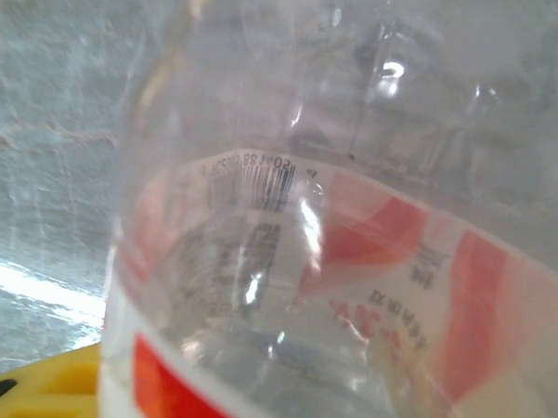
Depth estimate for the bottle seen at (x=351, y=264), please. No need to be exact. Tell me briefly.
Somewhere near 14 cm.
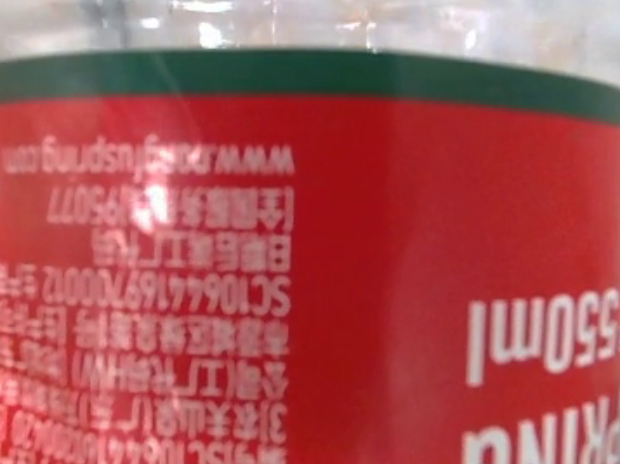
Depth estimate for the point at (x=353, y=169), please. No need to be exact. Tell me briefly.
Somewhere near 5 cm.
